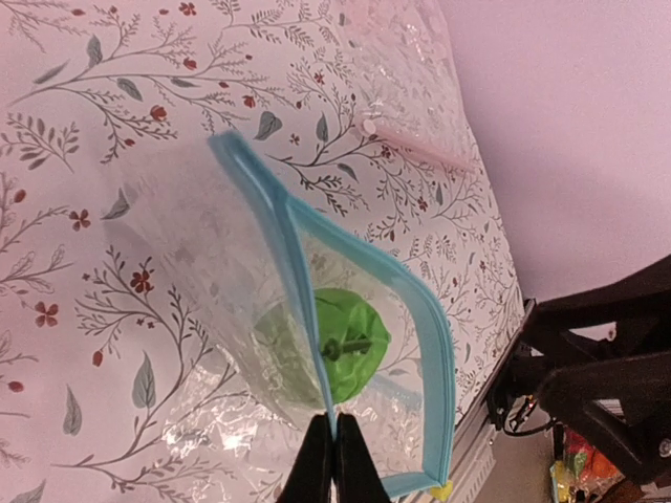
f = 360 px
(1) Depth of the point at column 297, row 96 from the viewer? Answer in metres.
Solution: 0.296
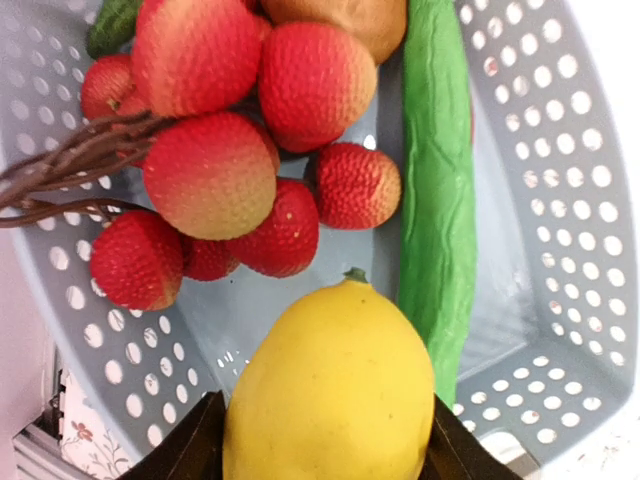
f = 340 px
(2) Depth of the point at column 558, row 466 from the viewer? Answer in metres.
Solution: 0.101
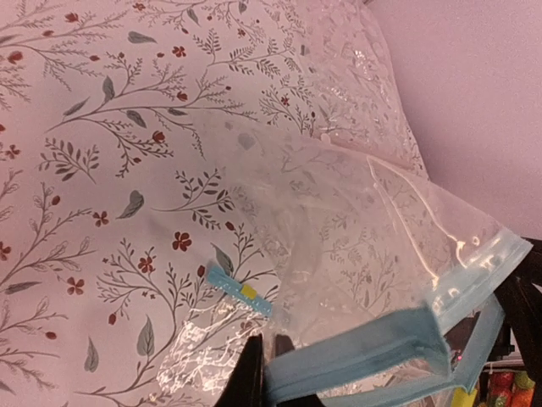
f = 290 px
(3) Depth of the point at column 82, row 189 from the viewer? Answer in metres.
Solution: 0.190
